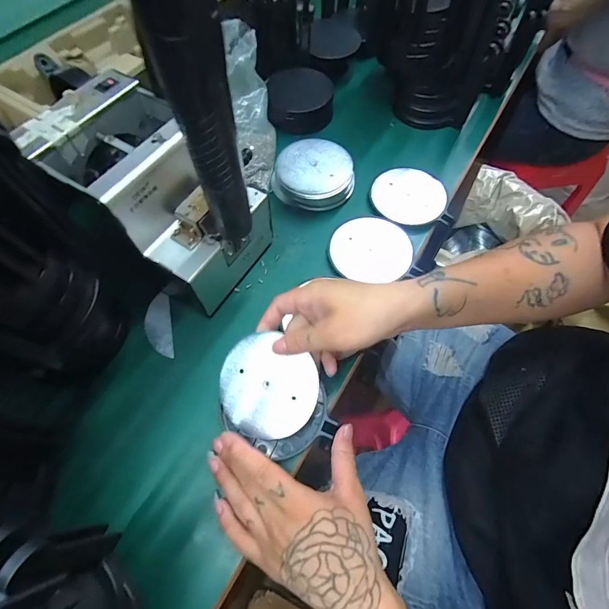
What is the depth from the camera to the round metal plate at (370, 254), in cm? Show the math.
Opposite edges: (328, 249), (413, 249)
Physical size parallel to the image plane ≈ 10.2 cm
Apparent size = 413 - 328 = 85 px
Focal length ≈ 340 px
Depth = focal length * physical size / apparent size = 340 * 10.2 / 85 = 40.8 cm
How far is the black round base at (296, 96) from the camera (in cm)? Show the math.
Opposite edges: (300, 67), (300, 135)
Physical size parallel to the image plane ≈ 10.0 cm
Apparent size = 135 - 67 = 68 px
Depth = focal length * physical size / apparent size = 340 * 10.0 / 68 = 50.0 cm
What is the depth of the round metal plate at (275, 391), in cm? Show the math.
Opposite edges: (269, 331), (269, 440)
Physical size parallel to the image plane ≈ 9.9 cm
Apparent size = 440 - 331 = 109 px
Depth = focal length * physical size / apparent size = 340 * 9.9 / 109 = 30.9 cm
